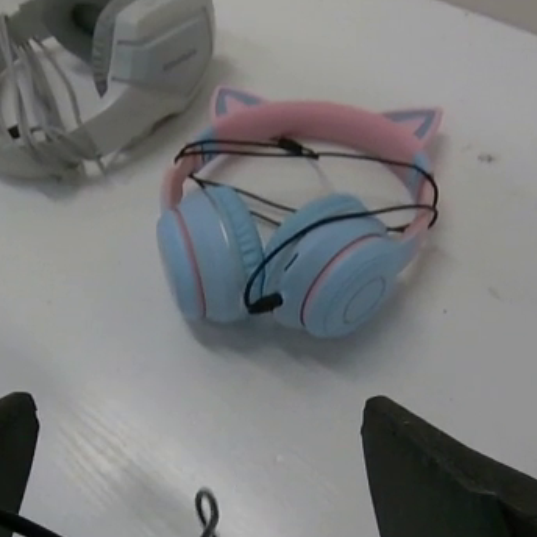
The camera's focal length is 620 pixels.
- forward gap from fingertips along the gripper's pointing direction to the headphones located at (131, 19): 14.2 in
